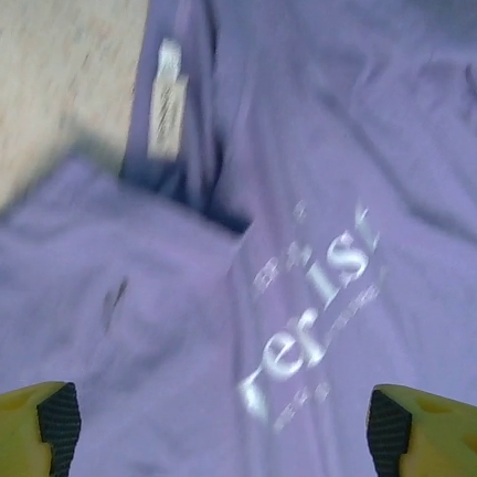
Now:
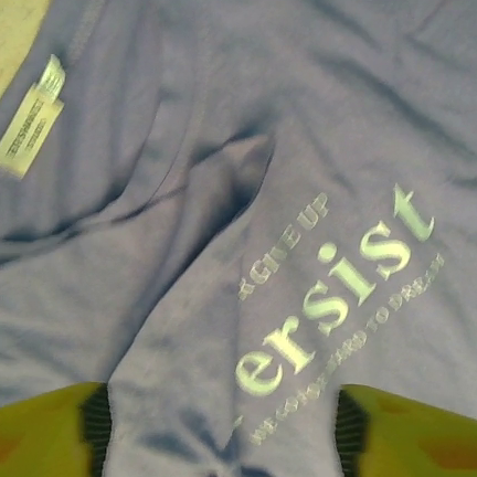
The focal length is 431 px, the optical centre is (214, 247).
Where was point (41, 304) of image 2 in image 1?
hidden
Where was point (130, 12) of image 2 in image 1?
[138, 122]
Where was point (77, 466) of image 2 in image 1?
on the gripper
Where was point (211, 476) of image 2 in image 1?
out of view
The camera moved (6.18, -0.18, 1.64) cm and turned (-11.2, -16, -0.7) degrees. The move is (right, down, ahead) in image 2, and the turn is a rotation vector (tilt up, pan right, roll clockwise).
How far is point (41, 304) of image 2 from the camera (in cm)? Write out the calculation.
In image 1: hidden, so can't triangulate
Depth by eye ≈ 23.3 cm
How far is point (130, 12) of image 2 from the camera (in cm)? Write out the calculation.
In image 1: (138, 122)
Lens distortion: small
Without the rotation = (138, 122) rotated by (11.2, 16, 0.7) degrees = (261, 25)
Shift in x = 261 - 130 = 131 px
Pixels from centre = 261 - 214 = 47 px
Depth = (focal length * move right - pixels from centre * move ahead) / shift = (431 * 6.18 - 47 * 1.64) / 131 = (2663.58 - 77.08) / 131 = 2586.5 / 131 = 19.7 cm
